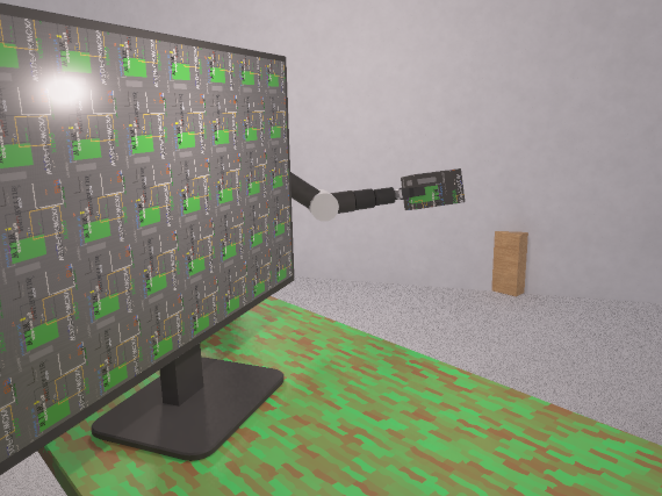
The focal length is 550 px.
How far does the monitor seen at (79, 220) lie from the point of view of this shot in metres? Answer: 0.520 meters
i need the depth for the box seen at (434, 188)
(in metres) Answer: 1.246 meters
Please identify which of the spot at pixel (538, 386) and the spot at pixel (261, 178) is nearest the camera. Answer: the spot at pixel (261, 178)
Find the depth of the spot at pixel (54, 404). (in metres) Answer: 0.507 meters
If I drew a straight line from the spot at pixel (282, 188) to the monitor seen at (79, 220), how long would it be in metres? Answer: 0.429 meters
